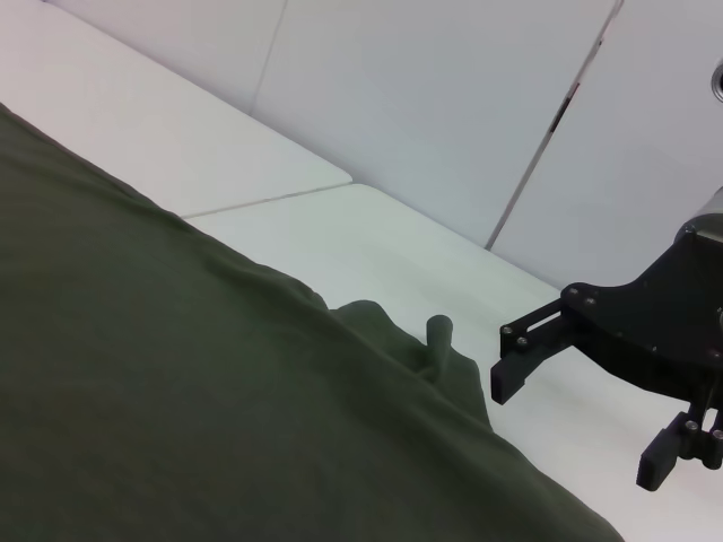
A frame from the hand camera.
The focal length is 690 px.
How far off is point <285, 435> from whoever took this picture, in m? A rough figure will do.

0.39 m

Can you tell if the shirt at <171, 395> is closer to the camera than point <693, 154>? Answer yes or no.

yes

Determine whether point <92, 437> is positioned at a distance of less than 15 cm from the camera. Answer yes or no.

no

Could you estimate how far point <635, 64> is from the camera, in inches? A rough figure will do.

30 in

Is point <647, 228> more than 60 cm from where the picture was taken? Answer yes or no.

yes

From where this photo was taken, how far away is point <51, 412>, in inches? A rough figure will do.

13 in

